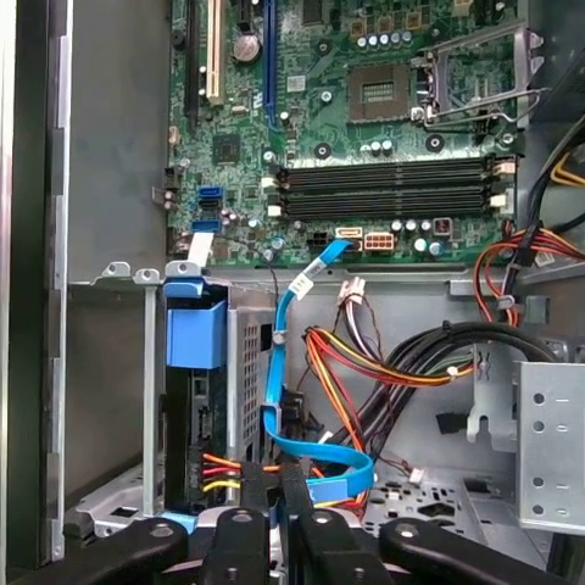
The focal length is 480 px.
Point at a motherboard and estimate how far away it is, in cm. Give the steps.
Location: (369, 110)
Edges: (170, 133), (518, 133)
Size in the image = 518 - 170 = 348 px
Real size ≈ 24.4 cm
Depth = focal length · real size / size in the image = 480 · 24.4 / 348 = 33.7 cm
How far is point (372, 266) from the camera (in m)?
0.338
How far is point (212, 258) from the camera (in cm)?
36.6
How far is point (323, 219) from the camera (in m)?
0.344
